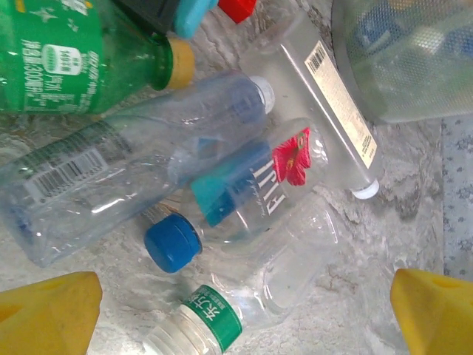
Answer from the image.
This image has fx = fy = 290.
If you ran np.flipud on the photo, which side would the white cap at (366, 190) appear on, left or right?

Right.

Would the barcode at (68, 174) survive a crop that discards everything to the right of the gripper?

Yes.

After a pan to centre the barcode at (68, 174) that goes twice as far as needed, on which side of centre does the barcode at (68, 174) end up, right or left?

Right.

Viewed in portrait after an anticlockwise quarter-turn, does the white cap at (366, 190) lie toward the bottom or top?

Top.

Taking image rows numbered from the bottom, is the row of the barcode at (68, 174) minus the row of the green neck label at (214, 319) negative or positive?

Positive.

